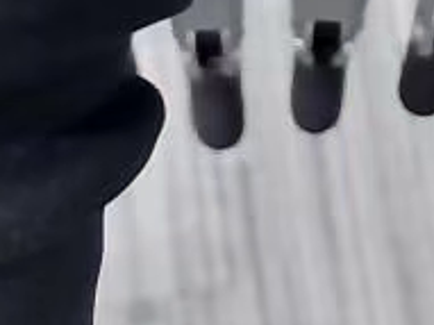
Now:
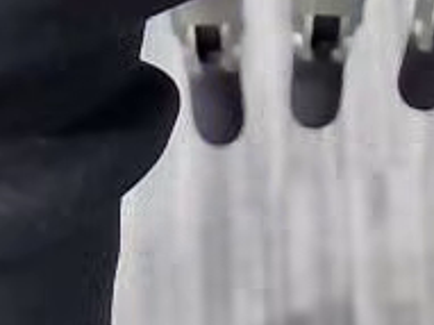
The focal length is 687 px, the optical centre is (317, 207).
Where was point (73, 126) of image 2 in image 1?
on the gripper
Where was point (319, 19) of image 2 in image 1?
on the gripper
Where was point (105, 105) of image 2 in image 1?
on the gripper
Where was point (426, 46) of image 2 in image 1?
on the gripper
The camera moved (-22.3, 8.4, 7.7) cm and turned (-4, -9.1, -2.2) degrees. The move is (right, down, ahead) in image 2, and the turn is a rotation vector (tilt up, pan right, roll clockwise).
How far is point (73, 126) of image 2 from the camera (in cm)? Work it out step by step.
Match in image 1: it moves with the camera, so can't triangulate
Estimated depth ≈ 5.9 cm
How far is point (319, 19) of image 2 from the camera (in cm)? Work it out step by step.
Match in image 1: it moves with the camera, so can't triangulate
Estimated depth ≈ 15.6 cm
